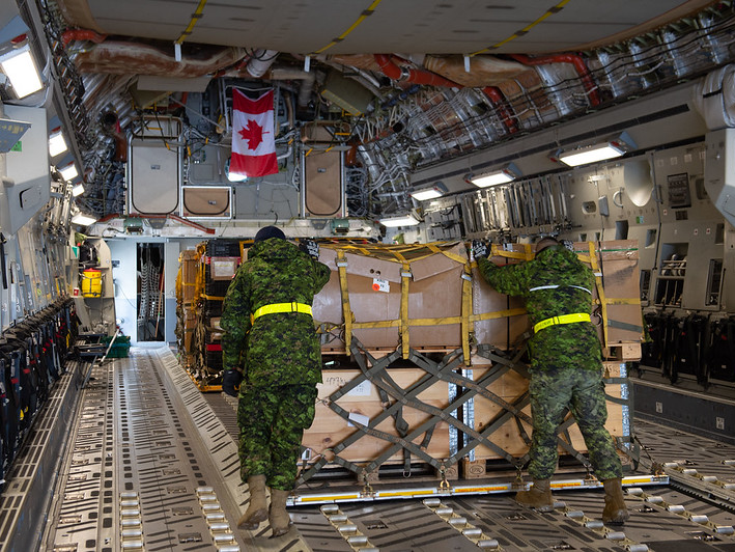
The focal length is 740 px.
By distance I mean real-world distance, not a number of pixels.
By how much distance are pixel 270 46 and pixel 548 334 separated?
17.7 ft

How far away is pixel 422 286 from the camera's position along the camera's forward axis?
5.96 meters

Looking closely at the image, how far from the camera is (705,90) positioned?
768cm

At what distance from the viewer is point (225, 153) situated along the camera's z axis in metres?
15.8

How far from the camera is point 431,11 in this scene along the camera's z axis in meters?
7.29

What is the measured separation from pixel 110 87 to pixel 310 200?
5.36 meters

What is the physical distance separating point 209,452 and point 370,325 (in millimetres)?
2436

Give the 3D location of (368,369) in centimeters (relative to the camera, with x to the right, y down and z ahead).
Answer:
(1, 73, 575)

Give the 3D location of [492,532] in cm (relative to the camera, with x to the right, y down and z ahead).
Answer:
(83, 171, 491)

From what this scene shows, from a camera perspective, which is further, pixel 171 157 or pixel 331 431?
pixel 171 157

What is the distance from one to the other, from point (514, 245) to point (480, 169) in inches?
256

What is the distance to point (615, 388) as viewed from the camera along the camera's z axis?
20.1 feet

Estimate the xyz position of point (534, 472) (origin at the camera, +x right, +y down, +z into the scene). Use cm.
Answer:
(123, 145, 545)

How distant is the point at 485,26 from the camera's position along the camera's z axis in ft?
25.5

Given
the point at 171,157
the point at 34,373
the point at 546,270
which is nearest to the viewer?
the point at 546,270

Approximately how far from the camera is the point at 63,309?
10973 millimetres

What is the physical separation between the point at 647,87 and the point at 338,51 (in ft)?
12.4

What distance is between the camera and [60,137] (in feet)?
29.5

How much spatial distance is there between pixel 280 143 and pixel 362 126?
188cm

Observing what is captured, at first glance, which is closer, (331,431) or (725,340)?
(331,431)

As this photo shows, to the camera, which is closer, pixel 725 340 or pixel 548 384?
pixel 548 384

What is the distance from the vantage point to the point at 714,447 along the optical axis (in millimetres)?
7354

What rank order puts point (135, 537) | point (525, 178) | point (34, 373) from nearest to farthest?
point (135, 537) → point (34, 373) → point (525, 178)
